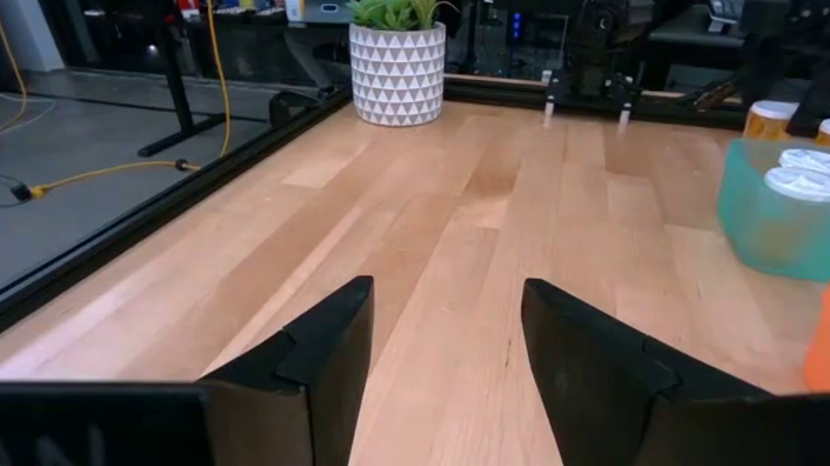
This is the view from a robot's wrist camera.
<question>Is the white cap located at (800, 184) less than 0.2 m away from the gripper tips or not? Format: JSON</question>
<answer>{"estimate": false}</answer>
